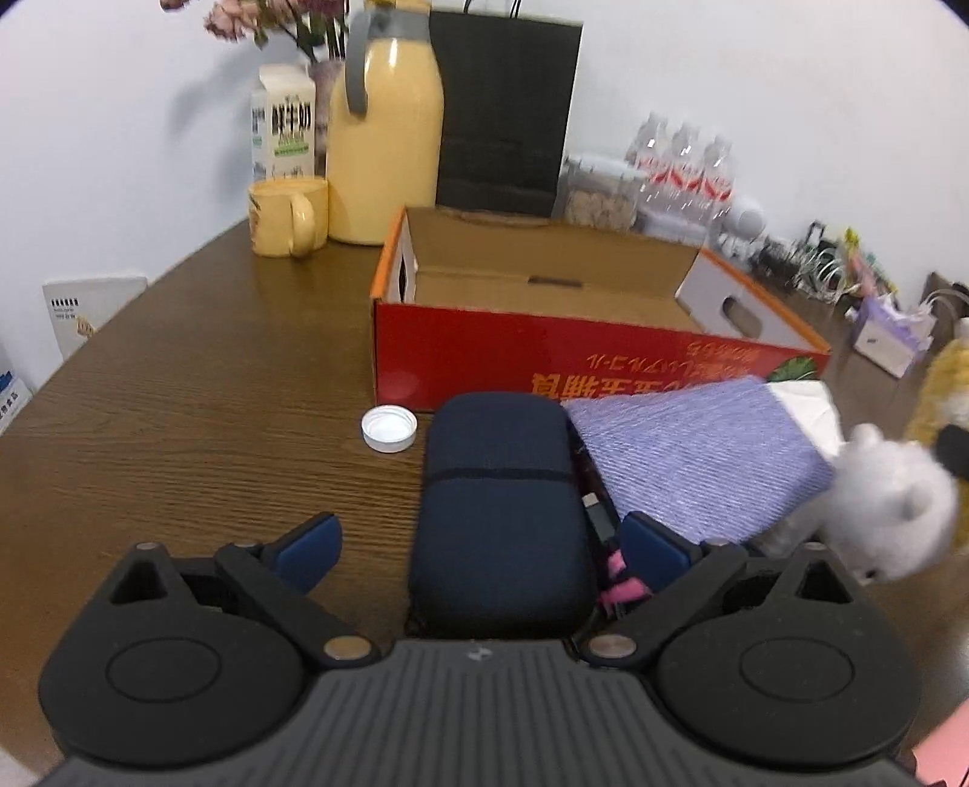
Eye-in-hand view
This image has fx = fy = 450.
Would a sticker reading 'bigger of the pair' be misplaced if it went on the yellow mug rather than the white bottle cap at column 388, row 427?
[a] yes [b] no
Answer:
[b] no
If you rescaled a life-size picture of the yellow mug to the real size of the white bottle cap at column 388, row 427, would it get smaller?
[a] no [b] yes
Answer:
[b] yes
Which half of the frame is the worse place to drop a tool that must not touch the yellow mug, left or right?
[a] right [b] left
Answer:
[b] left
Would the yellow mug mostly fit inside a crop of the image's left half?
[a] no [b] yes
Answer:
[b] yes
